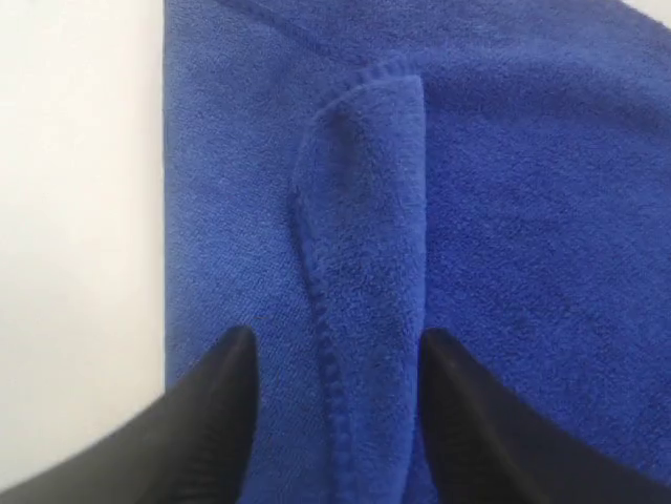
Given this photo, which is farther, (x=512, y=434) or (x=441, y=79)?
(x=441, y=79)

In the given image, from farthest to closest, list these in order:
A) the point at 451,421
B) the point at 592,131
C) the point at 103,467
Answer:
the point at 592,131, the point at 451,421, the point at 103,467

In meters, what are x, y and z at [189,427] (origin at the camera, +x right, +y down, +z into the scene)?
(-0.021, 0.029, 0.076)

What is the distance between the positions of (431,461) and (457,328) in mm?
55

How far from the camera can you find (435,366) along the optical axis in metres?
0.100

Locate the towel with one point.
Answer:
(367, 210)

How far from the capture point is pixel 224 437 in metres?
0.091

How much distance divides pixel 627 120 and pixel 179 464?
0.168 metres

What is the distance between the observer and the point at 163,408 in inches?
3.19

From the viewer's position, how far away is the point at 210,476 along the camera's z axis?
82 millimetres

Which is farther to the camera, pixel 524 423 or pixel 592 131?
pixel 592 131

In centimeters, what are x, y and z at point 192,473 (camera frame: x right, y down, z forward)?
(-1.9, 3.3, 7.1)

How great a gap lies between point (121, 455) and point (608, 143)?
16.5cm

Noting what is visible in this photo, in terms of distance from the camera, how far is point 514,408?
8.3cm

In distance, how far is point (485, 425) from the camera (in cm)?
7.7

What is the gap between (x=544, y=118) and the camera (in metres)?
0.172

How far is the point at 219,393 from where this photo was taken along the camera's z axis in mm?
88

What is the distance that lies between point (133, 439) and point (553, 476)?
5.5cm
